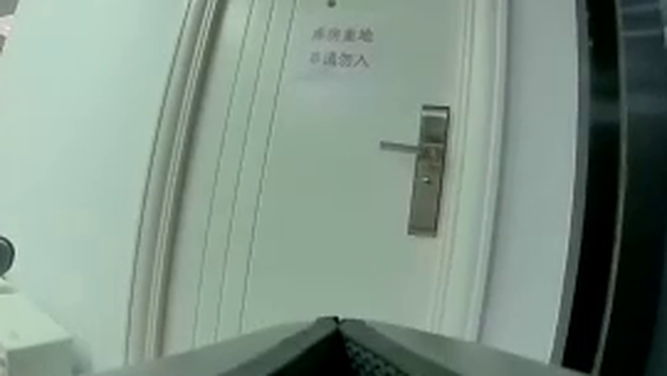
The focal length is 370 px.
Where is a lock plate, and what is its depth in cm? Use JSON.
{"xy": [423, 174], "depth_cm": 96.4}
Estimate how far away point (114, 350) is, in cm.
105.8
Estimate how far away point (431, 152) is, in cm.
97.1
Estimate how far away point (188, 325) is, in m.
1.046
